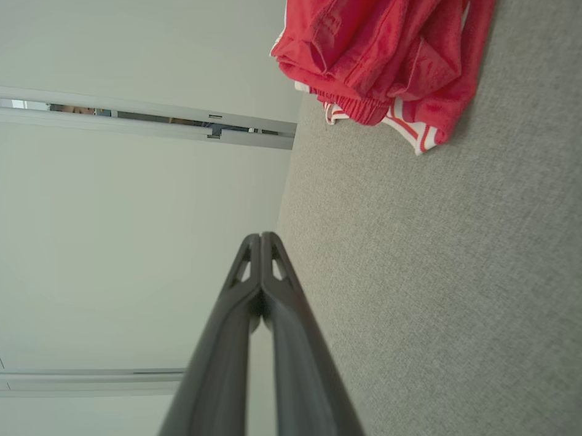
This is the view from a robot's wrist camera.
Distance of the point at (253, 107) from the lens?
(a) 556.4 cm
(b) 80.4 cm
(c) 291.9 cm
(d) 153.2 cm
(b) 80.4 cm
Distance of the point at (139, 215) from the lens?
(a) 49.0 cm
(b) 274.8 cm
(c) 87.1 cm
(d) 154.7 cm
(c) 87.1 cm
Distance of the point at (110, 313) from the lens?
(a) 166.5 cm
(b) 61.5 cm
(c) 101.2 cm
(c) 101.2 cm
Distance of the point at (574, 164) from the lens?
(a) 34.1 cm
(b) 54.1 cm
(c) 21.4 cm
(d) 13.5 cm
(d) 13.5 cm
